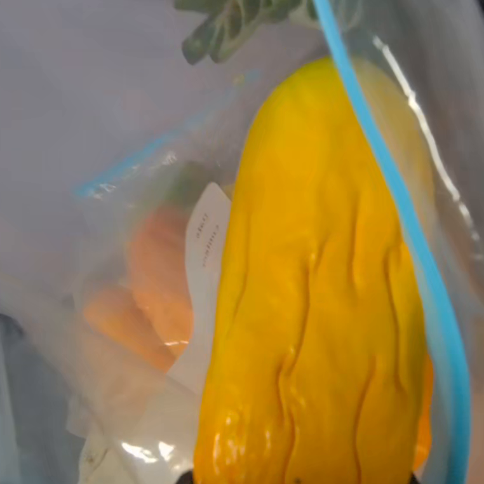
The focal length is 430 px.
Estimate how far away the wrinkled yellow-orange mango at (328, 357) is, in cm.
8.8
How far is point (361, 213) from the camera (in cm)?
8.8
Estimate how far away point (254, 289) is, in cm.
8.8
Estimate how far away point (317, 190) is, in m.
0.09
